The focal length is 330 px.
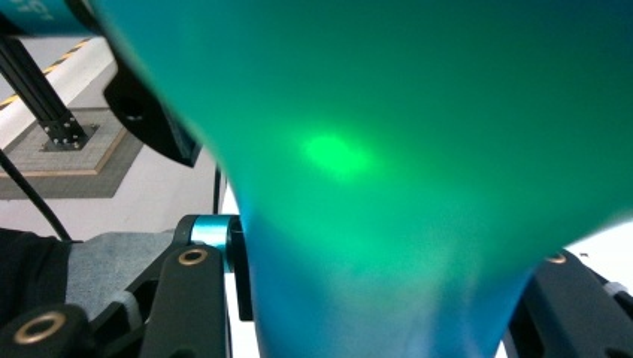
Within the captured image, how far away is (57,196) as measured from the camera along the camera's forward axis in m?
1.162

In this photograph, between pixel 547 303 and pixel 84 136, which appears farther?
pixel 84 136

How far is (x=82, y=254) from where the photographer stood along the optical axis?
0.308 meters

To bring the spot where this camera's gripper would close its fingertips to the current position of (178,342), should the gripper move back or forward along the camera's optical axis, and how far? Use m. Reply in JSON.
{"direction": "back", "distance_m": 0.061}

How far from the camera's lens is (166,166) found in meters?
1.261

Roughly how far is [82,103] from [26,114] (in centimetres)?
22.6

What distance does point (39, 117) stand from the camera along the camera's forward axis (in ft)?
4.186

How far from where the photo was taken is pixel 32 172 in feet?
4.035

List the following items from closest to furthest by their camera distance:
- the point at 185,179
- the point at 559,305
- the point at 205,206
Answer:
the point at 559,305
the point at 205,206
the point at 185,179

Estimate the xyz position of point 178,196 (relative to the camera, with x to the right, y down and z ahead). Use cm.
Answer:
(-48.8, 6.3, 114.8)

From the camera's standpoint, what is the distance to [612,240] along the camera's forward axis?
228mm

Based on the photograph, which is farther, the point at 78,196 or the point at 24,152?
the point at 24,152

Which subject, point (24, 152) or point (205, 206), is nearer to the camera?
point (205, 206)

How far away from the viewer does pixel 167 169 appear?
1.251 meters

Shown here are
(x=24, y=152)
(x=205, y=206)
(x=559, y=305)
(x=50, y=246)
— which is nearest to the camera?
(x=559, y=305)

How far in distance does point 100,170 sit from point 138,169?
0.474 ft

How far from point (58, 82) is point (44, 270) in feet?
6.483

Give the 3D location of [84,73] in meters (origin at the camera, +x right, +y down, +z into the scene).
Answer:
(-1.326, -0.599, 1.840)

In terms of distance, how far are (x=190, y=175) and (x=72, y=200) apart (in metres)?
0.412

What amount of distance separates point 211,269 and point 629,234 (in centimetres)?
29.5

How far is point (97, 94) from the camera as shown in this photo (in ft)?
5.478

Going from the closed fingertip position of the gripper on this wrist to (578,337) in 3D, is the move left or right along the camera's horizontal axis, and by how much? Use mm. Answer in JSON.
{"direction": "right", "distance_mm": 33}

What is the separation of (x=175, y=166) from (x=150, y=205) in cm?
20.0

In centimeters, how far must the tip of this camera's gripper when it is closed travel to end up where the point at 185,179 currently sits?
119.8

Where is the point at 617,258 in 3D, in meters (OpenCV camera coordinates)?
(0.204, 0.055, 0.218)

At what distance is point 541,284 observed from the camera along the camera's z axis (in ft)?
0.207

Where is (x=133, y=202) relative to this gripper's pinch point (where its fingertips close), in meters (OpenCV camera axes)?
(-0.647, 0.077, 1.017)
